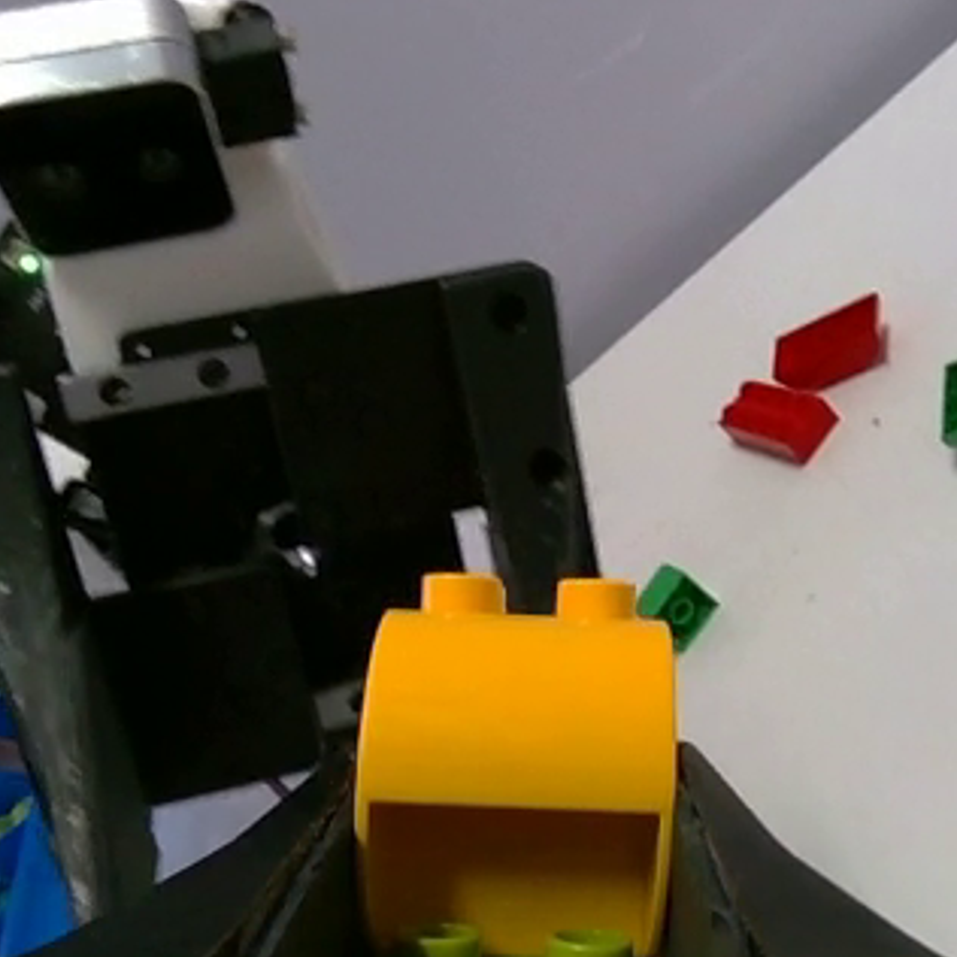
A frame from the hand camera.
Is the yellow lego at 519,734 small enough across to fit a 1 centimetre opening? True or false? -> False
What's the depth of the yellow lego at 519,734 in this frame? -> 11.9 centimetres
